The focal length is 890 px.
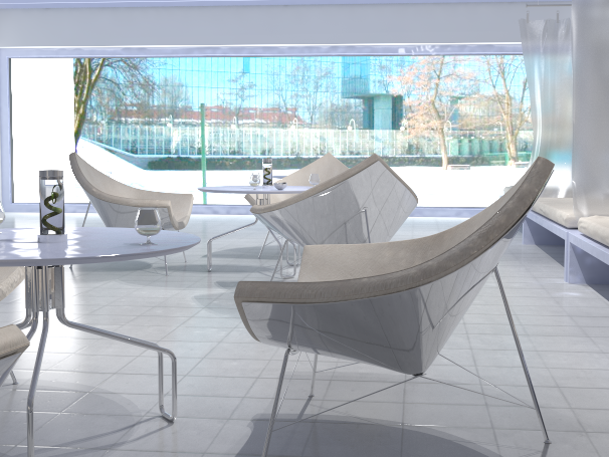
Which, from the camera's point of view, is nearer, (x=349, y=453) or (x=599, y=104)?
(x=349, y=453)

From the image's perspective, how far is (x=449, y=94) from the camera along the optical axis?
39.0 feet

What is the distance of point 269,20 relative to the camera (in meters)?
10.3

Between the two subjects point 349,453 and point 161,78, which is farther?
point 161,78

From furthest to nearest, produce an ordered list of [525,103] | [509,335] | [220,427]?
[525,103], [509,335], [220,427]

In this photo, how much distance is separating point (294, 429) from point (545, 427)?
0.68 meters

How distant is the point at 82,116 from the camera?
12.6m

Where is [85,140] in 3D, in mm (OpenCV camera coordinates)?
(-3070, -1244, 12579)

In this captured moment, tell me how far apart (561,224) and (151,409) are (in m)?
3.78

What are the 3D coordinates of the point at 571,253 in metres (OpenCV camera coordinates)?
(1.56, 0.15, 5.18)

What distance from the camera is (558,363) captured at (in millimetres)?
3244

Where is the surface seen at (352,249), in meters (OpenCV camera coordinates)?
(0.15, 0.07, 2.83)

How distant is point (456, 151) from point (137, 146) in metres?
4.42

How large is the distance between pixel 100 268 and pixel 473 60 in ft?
24.3

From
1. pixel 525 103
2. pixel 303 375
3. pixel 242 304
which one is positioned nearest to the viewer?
pixel 242 304

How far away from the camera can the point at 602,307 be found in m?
4.39

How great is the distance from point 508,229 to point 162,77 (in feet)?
35.3

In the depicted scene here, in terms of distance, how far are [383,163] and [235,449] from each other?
7.99 ft

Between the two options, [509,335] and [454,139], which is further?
[454,139]

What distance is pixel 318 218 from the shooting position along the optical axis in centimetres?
461

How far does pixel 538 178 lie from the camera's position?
2238 mm

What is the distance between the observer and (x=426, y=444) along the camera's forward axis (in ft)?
7.71

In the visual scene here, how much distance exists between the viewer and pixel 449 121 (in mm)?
11919
